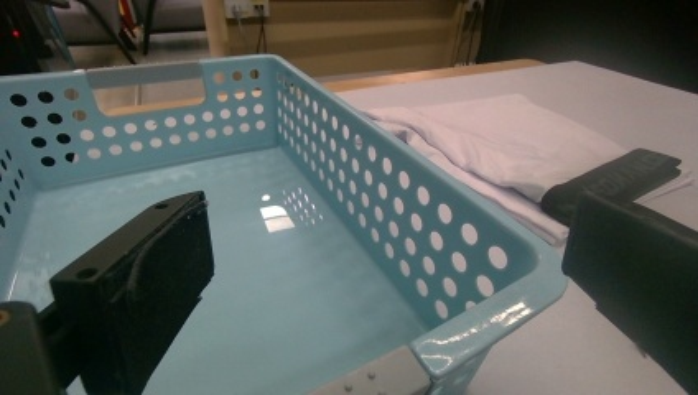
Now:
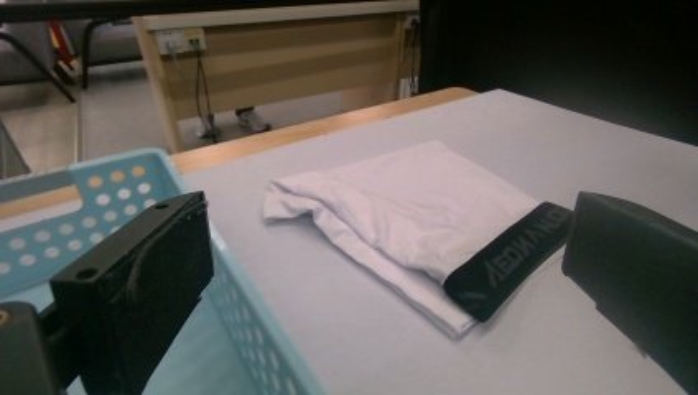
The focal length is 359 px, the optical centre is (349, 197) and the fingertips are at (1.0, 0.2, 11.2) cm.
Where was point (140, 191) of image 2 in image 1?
[253, 94]
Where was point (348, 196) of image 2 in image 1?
[435, 128]
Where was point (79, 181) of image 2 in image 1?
[205, 75]
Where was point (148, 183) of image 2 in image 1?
[261, 87]
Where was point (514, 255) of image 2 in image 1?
[610, 186]
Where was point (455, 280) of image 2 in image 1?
[555, 194]
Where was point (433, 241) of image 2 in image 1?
[525, 168]
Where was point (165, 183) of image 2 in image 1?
[275, 90]
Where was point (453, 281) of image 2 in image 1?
[553, 194]
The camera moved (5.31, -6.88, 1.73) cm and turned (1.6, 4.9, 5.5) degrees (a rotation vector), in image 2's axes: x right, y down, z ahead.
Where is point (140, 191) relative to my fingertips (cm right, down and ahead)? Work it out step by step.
Same point in image 1: (253, 94)
Lens distortion: small
Corrected for the turn = (253, 94) rotated by (-1.6, -4.9, -5.5) degrees = (211, 113)
Disparity in y = 113 - 191 = -78 px
Pixels from centre = 113 - 197 = -84 px
Depth = (focal length · move down - pixels from centre · move ahead) / disparity = (359 · (-6.88) - (-84) · 1.73) / (-78) = (-2469.92 - (-145.32)) / (-78) = -2324.6 / (-78) = 29.8 cm
Right of the camera = (x - centre x) · depth / focal length = (140 - 349) · 29.8 / 359 = -17.3 cm
Down from the camera = (y - centre y) · depth / focal length = (191 - 197) · 29.8 / 359 = -0.5 cm
Offset = (right, down, depth) - fingertips = (-17.3, -0.5, 29.8) - (1.0, 0.2, 11.2) = (-18.3, -0.7, 18.6) cm
Between the fingers? no
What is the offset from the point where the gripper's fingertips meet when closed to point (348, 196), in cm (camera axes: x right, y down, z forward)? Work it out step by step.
Same point in image 1: (435, 128)
Lens distortion: small
Corrected for the turn = (435, 128) rotated by (-1.6, -4.9, -5.5) degrees = (396, 133)
Disparity in y = 133 - 196 = -63 px
Pixels from centre = 133 - 197 = -64 px
Depth = (focal length · move down - pixels from centre · move ahead) / disparity = (359 · (-6.88) - (-64) · 1.73) / (-63) = (-2469.92 - (-110.72)) / (-63) = -2359.2 / (-63) = 37.4 cm
Right of the camera = (x - centre x) · depth / focal length = (348 - 349) · 37.4 / 359 = -0.1 cm
Down from the camera = (y - centre y) · depth / focal length = (196 - 197) · 37.4 / 359 = -0.1 cm
Offset = (right, down, depth) - fingertips = (-0.1, -0.1, 37.4) - (1.0, 0.2, 11.2) = (-1.1, -0.3, 26.2) cm
Between the fingers? no
